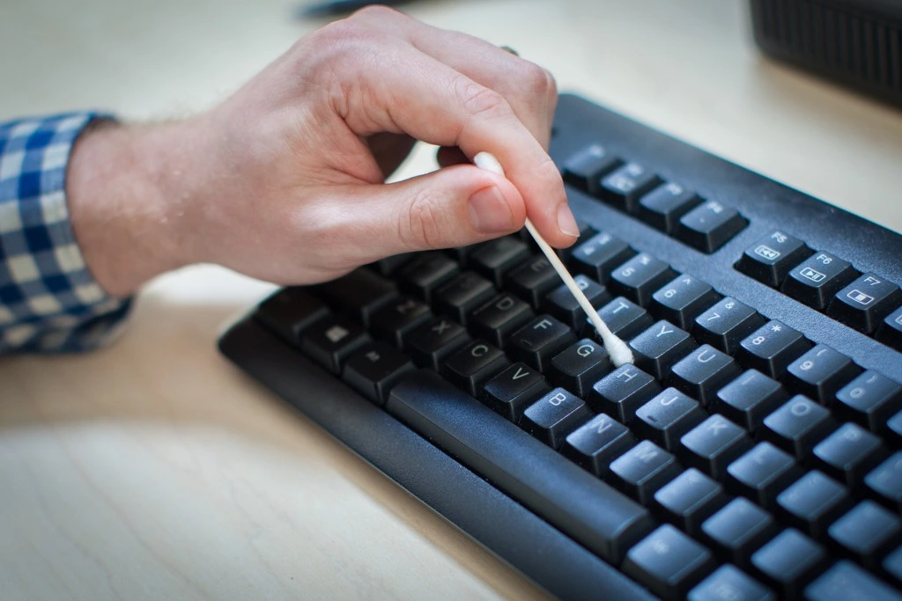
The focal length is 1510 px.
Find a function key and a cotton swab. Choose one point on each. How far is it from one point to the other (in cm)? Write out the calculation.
Function key: pixel (772, 258), depth ≈ 42.7 cm
Cotton swab: pixel (572, 286), depth ≈ 42.3 cm
Offset in the image plane ≈ 5.8 cm
Depth offset = 42.7 − 42.3 = 0.4 cm
Total distance = √(offset in the image plane² + depth offset²) = √(5.8² + 0.4²) = 5.8 cm
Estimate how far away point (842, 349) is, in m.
0.400
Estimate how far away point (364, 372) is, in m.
0.435
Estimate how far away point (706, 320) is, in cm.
41.4
